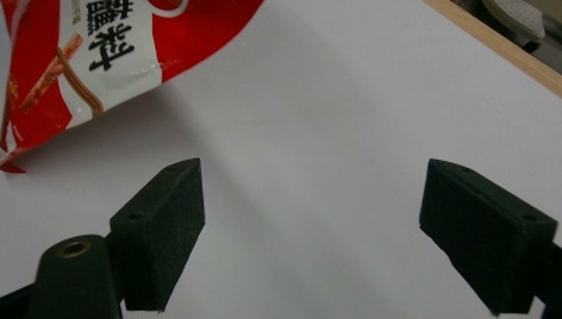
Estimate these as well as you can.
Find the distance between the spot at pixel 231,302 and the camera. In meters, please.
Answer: 0.167 m
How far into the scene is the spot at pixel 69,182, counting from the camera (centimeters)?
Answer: 18.5 cm
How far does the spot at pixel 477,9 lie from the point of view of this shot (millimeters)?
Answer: 1558 mm
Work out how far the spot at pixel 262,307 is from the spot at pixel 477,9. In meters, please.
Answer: 1.943 m
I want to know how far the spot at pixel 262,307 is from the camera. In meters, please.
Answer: 0.169 m
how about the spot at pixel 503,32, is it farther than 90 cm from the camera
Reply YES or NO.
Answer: YES
